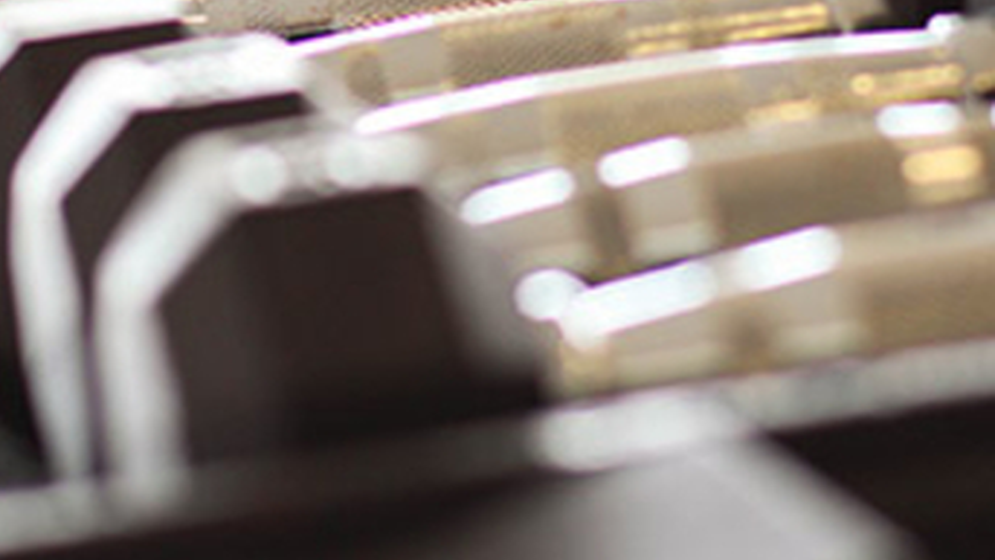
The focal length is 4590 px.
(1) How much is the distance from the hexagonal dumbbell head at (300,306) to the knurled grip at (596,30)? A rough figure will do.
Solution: 25 centimeters
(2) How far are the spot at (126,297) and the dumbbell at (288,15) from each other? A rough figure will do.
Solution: 29 centimeters
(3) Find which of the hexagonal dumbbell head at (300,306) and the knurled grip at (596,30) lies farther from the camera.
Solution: the knurled grip
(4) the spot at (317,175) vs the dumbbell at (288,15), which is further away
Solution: the dumbbell at (288,15)
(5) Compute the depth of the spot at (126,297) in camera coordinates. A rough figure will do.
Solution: 88 centimeters
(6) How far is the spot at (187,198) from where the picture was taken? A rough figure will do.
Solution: 88 centimeters
